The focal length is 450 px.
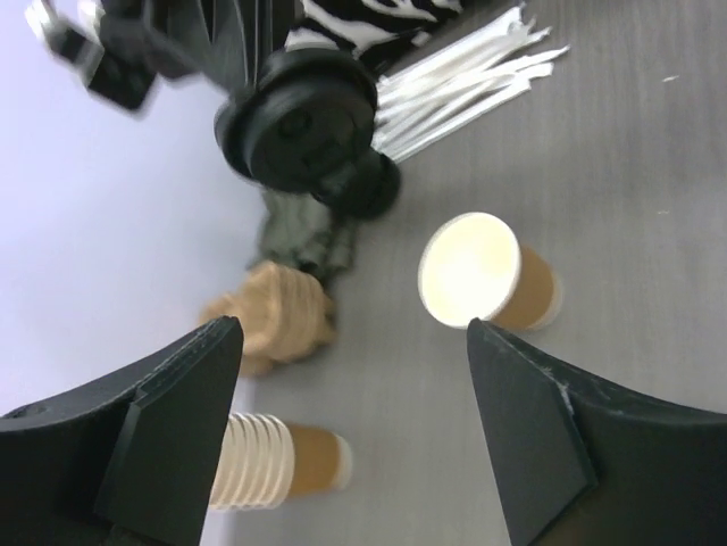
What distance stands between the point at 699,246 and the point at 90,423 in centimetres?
35.9

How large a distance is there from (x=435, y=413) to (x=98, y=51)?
392 millimetres

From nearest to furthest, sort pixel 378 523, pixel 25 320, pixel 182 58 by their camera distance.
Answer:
pixel 182 58 → pixel 378 523 → pixel 25 320

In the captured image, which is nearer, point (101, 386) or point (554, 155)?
point (101, 386)

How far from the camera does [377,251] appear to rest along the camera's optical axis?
1.857ft

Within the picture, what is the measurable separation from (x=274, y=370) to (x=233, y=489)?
10.76 inches

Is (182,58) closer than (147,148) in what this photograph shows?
Yes

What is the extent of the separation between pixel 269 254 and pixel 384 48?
0.342m

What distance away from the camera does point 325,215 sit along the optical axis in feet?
1.932

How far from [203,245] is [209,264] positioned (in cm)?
3.2

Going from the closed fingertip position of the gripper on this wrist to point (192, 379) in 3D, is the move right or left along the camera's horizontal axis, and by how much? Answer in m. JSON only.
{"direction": "left", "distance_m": 0.038}

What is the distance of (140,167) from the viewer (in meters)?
0.659

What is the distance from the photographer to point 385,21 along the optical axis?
1.845 ft

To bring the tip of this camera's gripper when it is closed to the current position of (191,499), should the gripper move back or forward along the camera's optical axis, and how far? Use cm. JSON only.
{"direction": "back", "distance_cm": 4.3}

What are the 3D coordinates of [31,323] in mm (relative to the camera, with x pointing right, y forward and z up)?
(-416, 550, -60)

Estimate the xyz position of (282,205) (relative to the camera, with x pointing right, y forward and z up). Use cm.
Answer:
(-13.5, 73.4, 11.5)

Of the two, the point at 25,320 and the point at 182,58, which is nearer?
the point at 182,58

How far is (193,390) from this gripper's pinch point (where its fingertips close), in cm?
5.7

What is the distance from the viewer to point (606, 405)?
0.078m

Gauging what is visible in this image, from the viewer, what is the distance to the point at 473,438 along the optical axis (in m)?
0.393

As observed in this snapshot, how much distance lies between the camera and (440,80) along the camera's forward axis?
1.769 ft

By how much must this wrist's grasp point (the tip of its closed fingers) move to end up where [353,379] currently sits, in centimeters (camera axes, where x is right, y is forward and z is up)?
(-1.0, 38.6, -10.6)

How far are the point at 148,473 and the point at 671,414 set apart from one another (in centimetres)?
9.4

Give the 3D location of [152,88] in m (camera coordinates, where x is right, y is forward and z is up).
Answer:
(-0.146, 0.304, 0.129)

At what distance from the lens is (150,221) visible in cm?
66.0

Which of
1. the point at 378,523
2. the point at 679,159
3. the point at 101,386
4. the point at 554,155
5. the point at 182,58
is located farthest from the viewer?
the point at 378,523

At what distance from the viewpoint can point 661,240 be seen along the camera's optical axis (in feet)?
1.047
